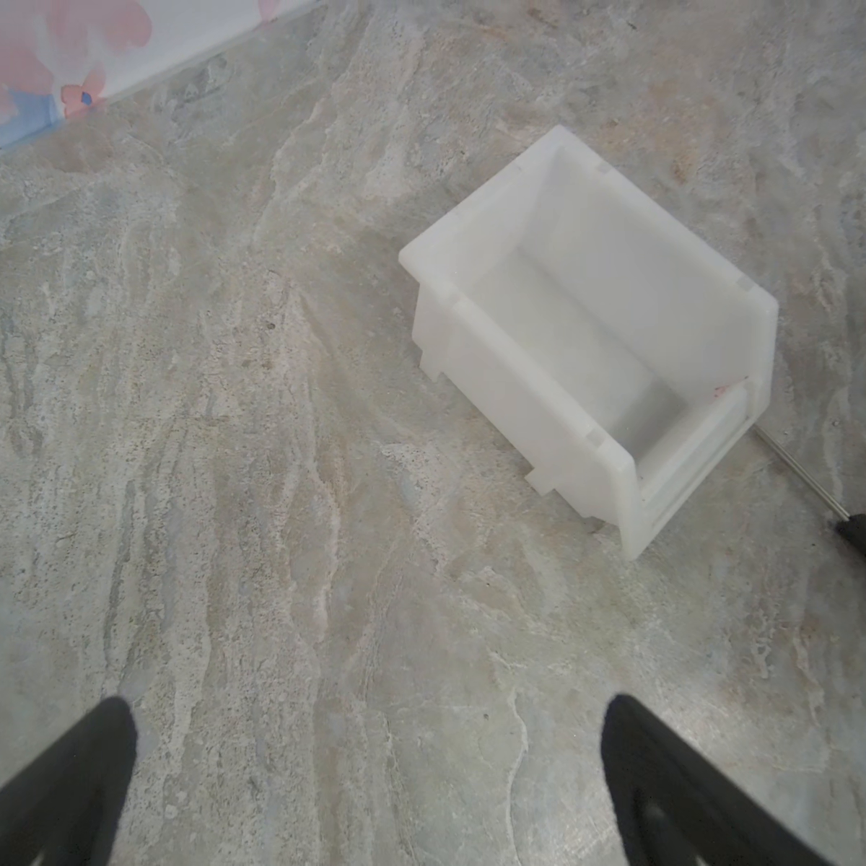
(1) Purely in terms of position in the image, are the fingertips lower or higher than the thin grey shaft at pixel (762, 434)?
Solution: lower
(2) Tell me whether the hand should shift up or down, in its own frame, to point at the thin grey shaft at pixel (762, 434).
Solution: down
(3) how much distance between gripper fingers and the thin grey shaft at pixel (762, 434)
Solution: roughly 29.9 centimetres
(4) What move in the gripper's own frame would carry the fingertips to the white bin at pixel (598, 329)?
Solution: 14.0 centimetres right, 0.7 centimetres up, 23.3 centimetres forward
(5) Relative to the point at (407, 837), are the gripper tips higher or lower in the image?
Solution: higher
